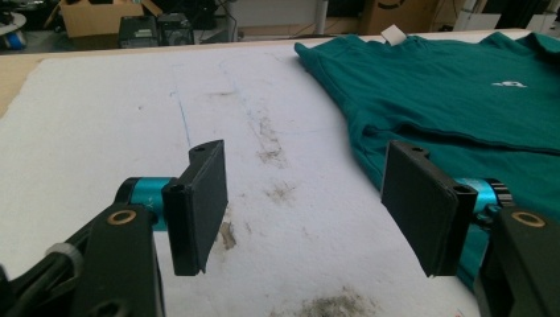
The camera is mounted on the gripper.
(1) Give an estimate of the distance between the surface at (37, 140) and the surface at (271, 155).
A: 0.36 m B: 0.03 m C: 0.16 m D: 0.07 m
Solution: C: 0.16 m
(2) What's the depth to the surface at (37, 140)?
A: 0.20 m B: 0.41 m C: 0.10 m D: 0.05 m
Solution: A: 0.20 m
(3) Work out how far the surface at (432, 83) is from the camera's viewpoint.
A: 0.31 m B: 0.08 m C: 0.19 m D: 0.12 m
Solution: A: 0.31 m
